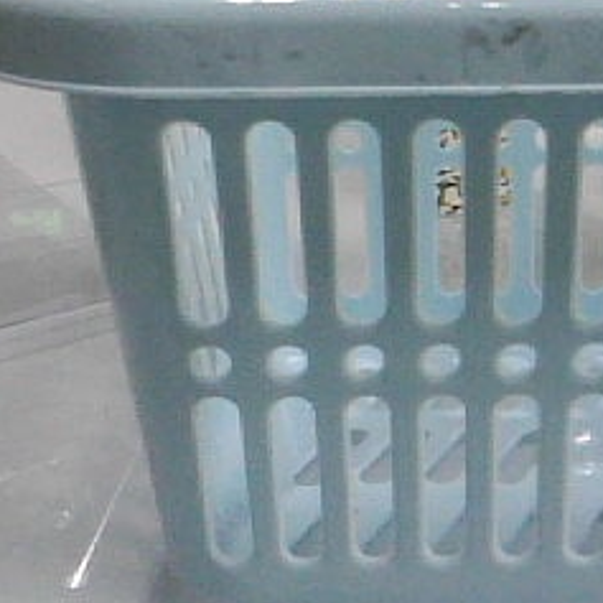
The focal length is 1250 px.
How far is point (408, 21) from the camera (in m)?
0.25
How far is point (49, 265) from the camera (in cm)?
58.6
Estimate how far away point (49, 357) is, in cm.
50.9
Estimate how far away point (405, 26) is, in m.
0.25
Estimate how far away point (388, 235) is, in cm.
29.5
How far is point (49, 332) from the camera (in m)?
0.53
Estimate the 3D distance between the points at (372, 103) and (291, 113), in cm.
1.8
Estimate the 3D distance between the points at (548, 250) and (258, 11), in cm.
8.9
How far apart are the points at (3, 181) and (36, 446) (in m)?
0.30
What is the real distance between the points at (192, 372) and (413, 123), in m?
0.09
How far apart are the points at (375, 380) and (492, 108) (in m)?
0.08
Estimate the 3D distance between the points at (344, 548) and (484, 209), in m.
0.11
